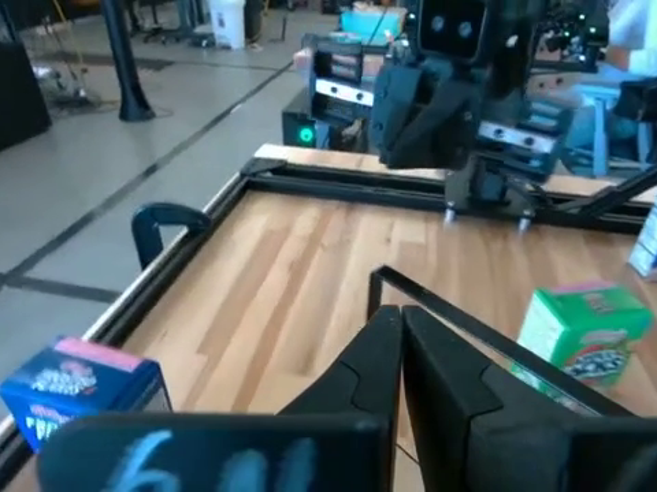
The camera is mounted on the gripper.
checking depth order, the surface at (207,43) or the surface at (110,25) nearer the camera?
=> the surface at (110,25)
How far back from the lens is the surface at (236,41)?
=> 5.60m
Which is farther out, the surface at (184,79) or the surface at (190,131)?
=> the surface at (184,79)
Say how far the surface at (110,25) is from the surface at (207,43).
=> 2.51m
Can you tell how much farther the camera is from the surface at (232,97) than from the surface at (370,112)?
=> 3.93m
